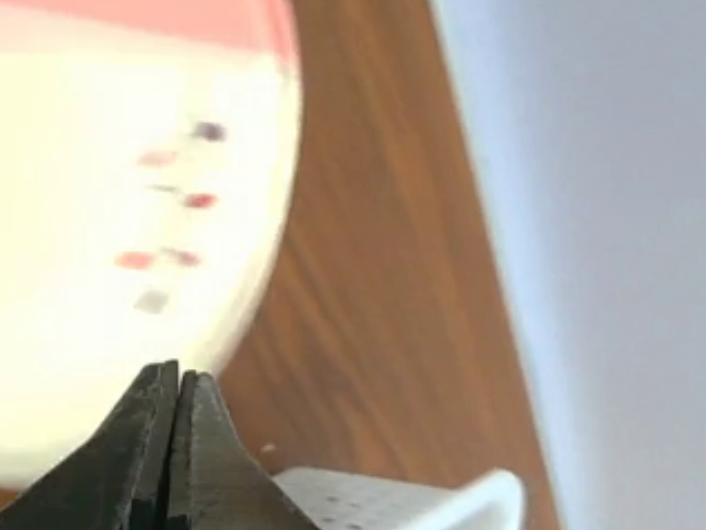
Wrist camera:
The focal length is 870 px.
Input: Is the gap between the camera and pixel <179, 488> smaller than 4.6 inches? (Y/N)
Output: Y
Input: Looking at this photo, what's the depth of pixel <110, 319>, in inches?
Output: Somewhere near 12.0 inches.
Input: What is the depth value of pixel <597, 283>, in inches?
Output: Around 23.6 inches.
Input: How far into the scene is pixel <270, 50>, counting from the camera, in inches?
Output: That's 13.2 inches.
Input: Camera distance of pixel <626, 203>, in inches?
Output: About 20.8 inches.
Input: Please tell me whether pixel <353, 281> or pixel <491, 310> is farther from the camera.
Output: Pixel <491, 310> is further.
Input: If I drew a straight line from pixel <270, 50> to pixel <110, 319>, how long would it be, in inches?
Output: That's roughly 4.8 inches.
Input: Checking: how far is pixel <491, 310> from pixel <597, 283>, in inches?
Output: That's roughly 2.8 inches.
